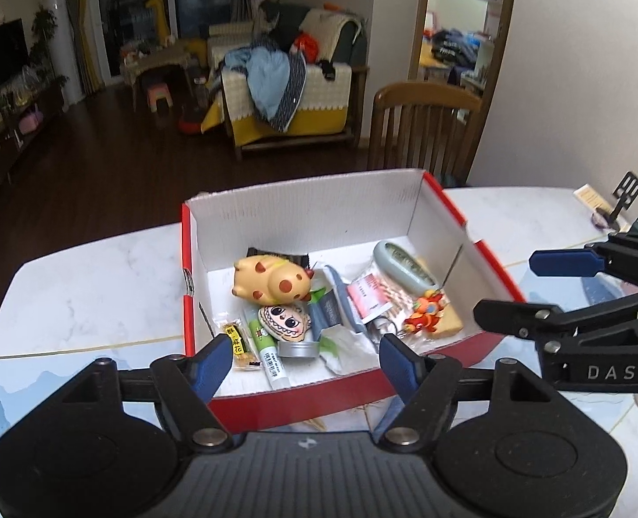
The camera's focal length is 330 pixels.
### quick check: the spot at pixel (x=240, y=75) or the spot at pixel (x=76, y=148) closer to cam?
spot at pixel (x=240, y=75)

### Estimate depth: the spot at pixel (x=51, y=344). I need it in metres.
0.30

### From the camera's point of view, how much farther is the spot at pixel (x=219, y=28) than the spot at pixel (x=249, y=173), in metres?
1.50

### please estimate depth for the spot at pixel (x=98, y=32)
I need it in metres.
2.81

